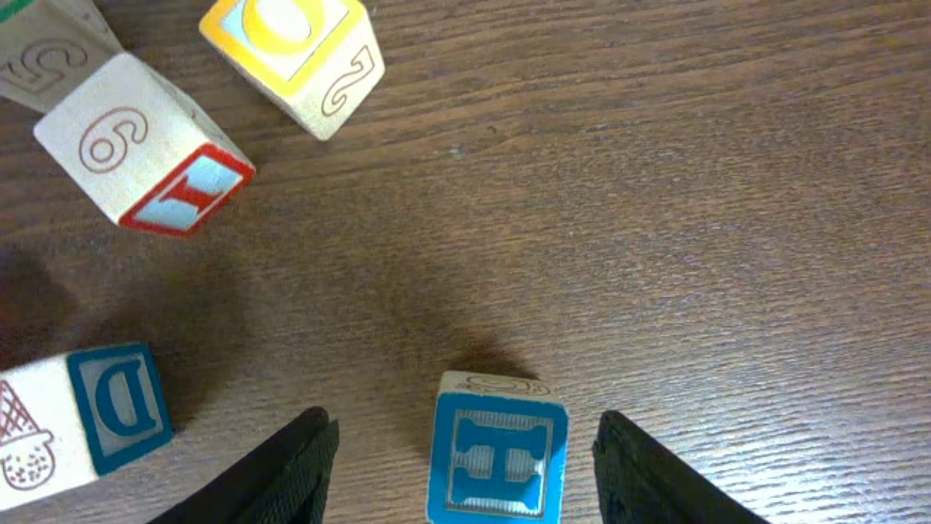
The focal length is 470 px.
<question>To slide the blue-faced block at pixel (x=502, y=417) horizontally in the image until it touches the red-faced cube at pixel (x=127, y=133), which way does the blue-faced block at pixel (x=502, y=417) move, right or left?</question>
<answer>left</answer>
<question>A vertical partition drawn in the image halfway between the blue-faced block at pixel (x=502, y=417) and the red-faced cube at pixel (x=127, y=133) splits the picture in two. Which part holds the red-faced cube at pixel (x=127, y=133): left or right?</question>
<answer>left</answer>
